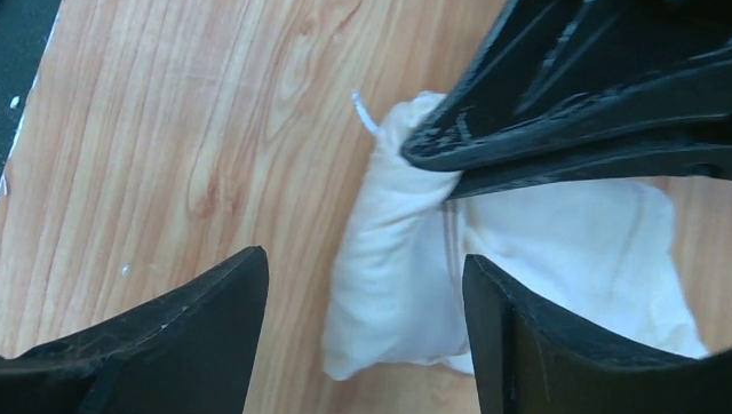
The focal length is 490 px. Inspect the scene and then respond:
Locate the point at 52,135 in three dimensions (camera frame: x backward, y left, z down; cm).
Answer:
(-15.2, 9.6, -2.2)

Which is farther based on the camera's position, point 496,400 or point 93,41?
point 93,41

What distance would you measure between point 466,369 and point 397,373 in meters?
0.030

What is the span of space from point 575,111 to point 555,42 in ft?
0.101

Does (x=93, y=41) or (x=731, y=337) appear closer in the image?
(x=93, y=41)

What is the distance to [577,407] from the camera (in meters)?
0.060

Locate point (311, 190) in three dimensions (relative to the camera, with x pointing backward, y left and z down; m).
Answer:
(-0.181, 0.020, -0.006)

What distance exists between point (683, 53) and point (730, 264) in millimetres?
203

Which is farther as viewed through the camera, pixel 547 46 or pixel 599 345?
pixel 547 46

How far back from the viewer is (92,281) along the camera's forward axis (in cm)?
15.6

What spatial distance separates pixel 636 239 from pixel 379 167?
126 mm

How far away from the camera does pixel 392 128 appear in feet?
0.529

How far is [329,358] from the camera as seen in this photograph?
0.173 meters

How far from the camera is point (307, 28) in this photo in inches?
7.10

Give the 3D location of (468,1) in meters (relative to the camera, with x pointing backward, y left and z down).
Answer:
(-0.204, -0.043, -0.087)

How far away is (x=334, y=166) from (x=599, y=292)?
0.123m

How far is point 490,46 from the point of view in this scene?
0.490 ft

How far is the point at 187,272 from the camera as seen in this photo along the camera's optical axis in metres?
0.165

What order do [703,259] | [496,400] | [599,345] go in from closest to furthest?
[599,345] → [496,400] → [703,259]

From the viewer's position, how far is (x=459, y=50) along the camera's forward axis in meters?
0.203

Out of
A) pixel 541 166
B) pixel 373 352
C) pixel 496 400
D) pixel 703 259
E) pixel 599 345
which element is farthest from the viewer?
pixel 703 259

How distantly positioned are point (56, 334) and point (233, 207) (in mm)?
65

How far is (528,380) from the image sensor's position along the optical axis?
0.262 ft
